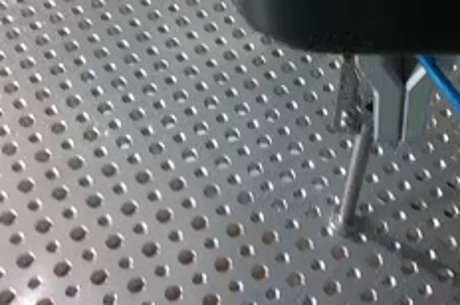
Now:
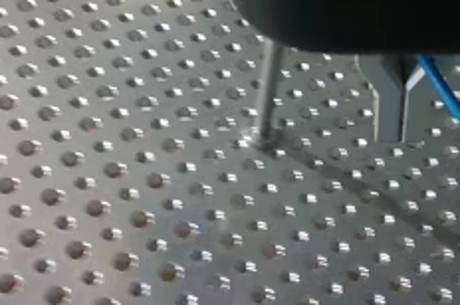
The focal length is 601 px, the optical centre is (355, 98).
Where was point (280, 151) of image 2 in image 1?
[363, 236]
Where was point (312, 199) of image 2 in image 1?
[393, 281]
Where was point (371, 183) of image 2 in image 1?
[446, 262]
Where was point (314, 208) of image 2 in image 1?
[397, 291]
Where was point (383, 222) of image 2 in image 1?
out of view
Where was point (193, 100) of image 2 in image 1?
[284, 191]
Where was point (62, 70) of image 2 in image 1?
[174, 172]
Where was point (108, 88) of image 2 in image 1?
[212, 186]
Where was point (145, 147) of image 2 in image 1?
[248, 240]
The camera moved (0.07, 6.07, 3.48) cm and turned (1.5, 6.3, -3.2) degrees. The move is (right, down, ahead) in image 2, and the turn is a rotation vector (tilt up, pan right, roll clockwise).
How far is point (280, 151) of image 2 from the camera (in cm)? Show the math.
Match in image 1: (363, 236)
Lens distortion: small
Without the rotation = (363, 236) rotated by (-1.5, -6.3, 3.2) degrees = (288, 252)
Parallax in y = 252 − 151 = 101 px
Pixels from centre = 252 − 98 = 154 px
Depth = (focal length × move down − pixels from centre × move ahead) / parallax = (601 × 6.07 − 154 × 3.48) / 101 = (3648.07 − 535.92) / 101 = 3112.15 / 101 = 30.8 cm
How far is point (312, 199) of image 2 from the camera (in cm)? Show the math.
Match in image 1: (393, 281)
Lens distortion: small
Without the rotation = (393, 281) rotated by (-1.5, -6.3, 3.2) degrees = (316, 298)
Parallax in y = 298 − 199 = 99 px
Pixels from centre = 298 − 98 = 200 px
Depth = (focal length × move down − pixels from centre × move ahead) / parallax = (601 × 6.07 − 200 × 3.48) / 99 = (3648.07 − 696) / 99 = 2952.07 / 99 = 29.8 cm
